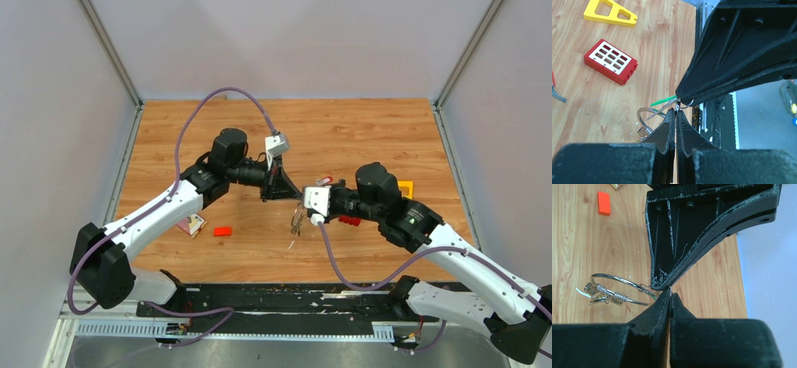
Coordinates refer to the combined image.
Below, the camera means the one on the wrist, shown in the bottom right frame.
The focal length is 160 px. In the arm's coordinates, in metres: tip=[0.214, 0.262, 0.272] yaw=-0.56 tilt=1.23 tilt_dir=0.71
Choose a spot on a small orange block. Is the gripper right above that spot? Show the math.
Small orange block: pixel (604, 203)
Where the gripper would land: (597, 307)
Gap right in the picture ≈ -0.016 m, ignoring height (the point only appears right of the landing spot because of the viewpoint)
Gap up in the picture ≈ 0.235 m
Picture right, in the arm's axes = (cos(yaw), sin(yaw)) = (cos(-0.56), sin(-0.56)) = (0.847, -0.531)
Picture up, in the arm's axes = (-sin(yaw), cos(yaw)) = (0.531, 0.847)
Move = gap right × picture right + gap up × picture up = -0.016 × (0.847, -0.531) + 0.235 × (0.531, 0.847) = (0.111, 0.208) m
New position = tip + move = (0.214, 0.262) + (0.111, 0.208) = (0.325, 0.470) m
Length of the move = √(0.111² + 0.208²) = 0.236 m
Lined up (within 0.02 m)? 0.236 ≥ 0.02, so no
